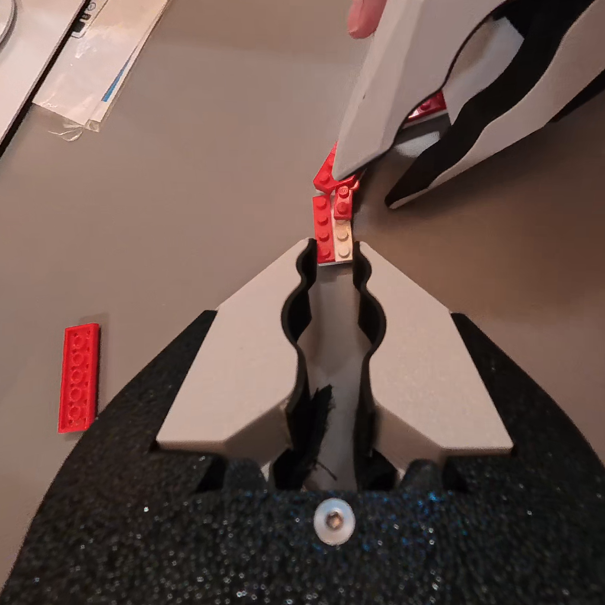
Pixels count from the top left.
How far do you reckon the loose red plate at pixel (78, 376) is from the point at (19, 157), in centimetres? My estimate is 14.6cm.
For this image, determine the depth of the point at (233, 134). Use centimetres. Depth: 18.4cm.
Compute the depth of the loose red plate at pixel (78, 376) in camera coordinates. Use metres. It's 0.178m away.
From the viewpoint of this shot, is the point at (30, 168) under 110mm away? no
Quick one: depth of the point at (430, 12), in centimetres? It's about 8.4cm away.
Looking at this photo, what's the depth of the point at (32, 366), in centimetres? Maybe 18.9cm.
